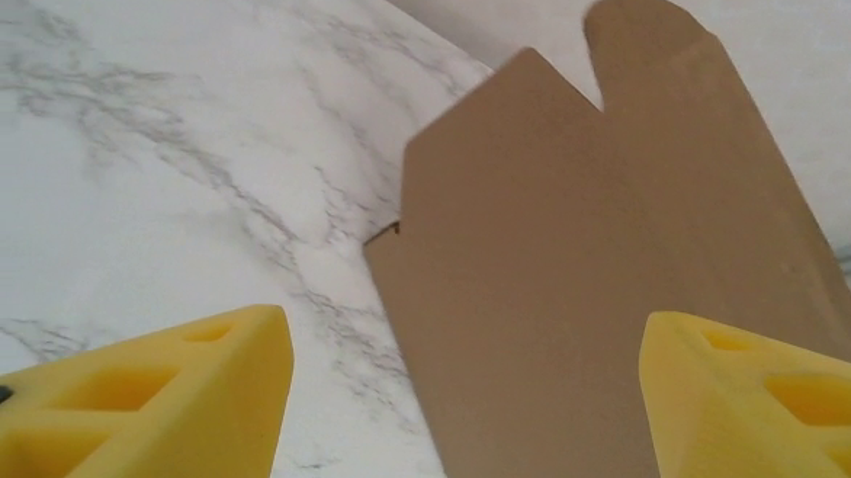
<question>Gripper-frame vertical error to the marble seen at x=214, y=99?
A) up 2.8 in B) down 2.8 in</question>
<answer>B</answer>
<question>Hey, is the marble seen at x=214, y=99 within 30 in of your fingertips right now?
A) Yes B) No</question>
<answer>A</answer>
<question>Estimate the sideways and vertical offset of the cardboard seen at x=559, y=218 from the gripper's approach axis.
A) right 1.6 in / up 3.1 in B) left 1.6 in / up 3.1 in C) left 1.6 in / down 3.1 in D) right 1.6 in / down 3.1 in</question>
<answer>D</answer>
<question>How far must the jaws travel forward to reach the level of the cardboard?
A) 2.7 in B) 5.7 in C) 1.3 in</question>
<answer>B</answer>
